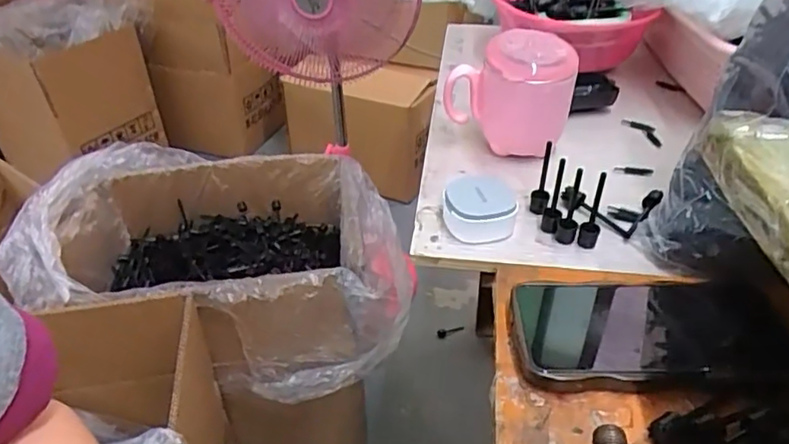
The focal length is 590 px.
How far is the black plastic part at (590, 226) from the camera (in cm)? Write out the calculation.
Endpoints: (602, 172), (587, 249)
True size: about 5.8 cm
Size in the image = sqrt((602 - 587)^2 + (249 - 172)^2) = 78 px
Depth = focal length * true size / size in the image = 590 * 5.8 / 78 = 43.9 cm
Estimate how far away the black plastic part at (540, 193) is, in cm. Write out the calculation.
Endpoints: (551, 142), (530, 211)
True size: about 5.7 cm
Size in the image = sqrt((551 - 530)^2 + (211 - 142)^2) = 72 px
Depth = focal length * true size / size in the image = 590 * 5.7 / 72 = 46.7 cm
